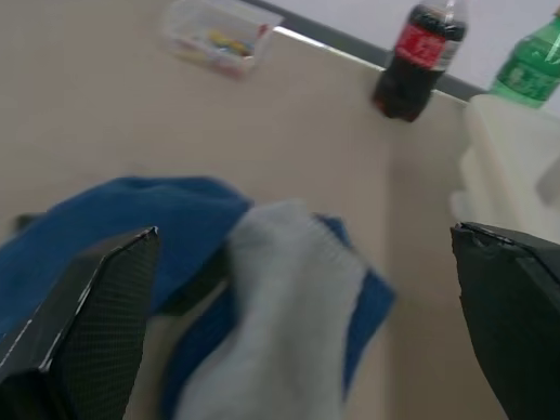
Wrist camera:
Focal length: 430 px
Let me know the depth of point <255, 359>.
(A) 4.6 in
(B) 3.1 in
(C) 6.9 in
C
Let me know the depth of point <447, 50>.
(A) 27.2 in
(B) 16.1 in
B
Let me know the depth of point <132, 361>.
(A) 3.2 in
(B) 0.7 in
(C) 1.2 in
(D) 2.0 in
A
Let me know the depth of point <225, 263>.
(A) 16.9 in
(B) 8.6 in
B
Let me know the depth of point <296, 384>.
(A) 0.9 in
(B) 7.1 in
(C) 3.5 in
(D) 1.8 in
B
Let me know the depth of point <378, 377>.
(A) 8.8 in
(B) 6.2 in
A
